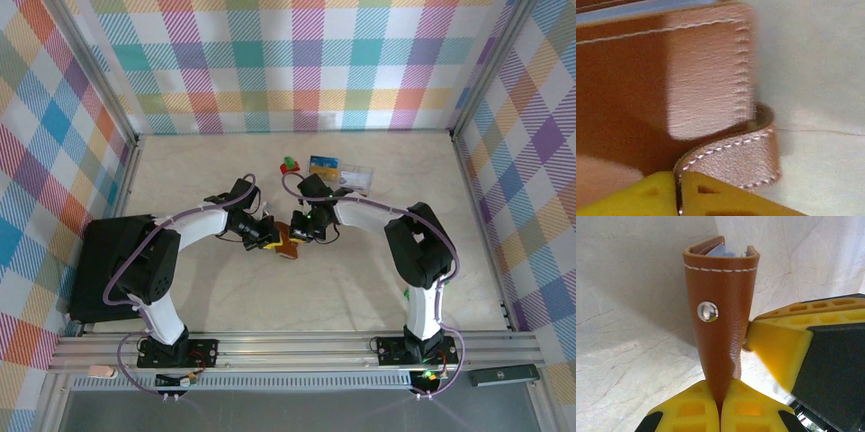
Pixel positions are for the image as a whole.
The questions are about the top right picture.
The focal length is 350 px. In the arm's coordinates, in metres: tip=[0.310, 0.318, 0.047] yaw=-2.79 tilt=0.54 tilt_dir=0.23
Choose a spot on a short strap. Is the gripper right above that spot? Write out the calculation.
Short strap: pixel (736, 152)
Where the gripper would land: (731, 127)
Error right in the picture: about 0.011 m
Error up in the picture: about 0.009 m (as if seen from straight overhead; perspective puts the point's pixel below the landing spot)
Picture right, in the arm's axes = (cos(yaw), sin(yaw)) = (cos(-2.79), sin(-2.79)) = (-0.939, -0.344)
Picture up, in the arm's axes = (-sin(yaw), cos(yaw)) = (0.344, -0.939)
Move = error right * picture right + error up * picture up = 0.011 * (-0.939, -0.344) + 0.009 * (0.344, -0.939) = (-0.007, -0.012) m
New position = tip + move = (0.310, 0.318) + (-0.007, -0.012) = (0.303, 0.306) m
Length of the move = sqrt((-0.007)^2 + (-0.012)^2) = 0.014 m
Lined up (within 0.02 m)? 0.014 < 0.02, so yes
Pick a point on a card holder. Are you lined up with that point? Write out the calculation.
Card holder: pixel (597, 103)
Where the gripper would land: (731, 127)
Error right in the picture: about -0.017 m
Error up in the picture: about 0.026 m
Picture right, in the arm's axes = (cos(yaw), sin(yaw)) = (cos(-2.79), sin(-2.79)) = (-0.939, -0.344)
Picture up, in the arm's axes = (-sin(yaw), cos(yaw)) = (0.344, -0.939)
Move = error right * picture right + error up * picture up = -0.017 * (-0.939, -0.344) + 0.026 * (0.344, -0.939) = (0.025, -0.019) m
New position = tip + move = (0.310, 0.318) + (0.025, -0.019) = (0.335, 0.299) m
Length of the move = sqrt(0.025^2 + (-0.019)^2) = 0.031 m
Lined up (within 0.02 m)? 0.031 >= 0.02, so no
